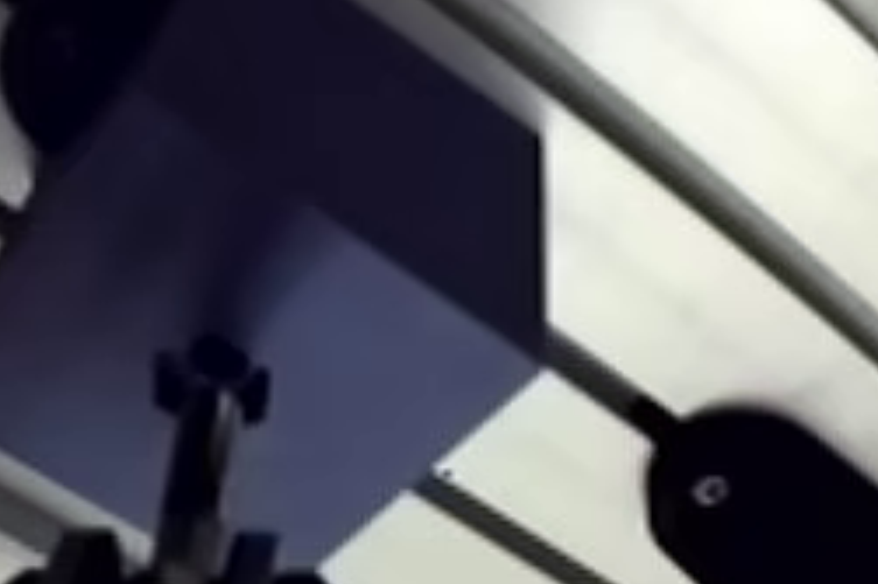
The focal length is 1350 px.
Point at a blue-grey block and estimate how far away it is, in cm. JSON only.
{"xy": [285, 208], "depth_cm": 18.5}
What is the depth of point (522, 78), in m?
0.243
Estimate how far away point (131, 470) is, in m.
0.221
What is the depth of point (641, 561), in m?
0.329
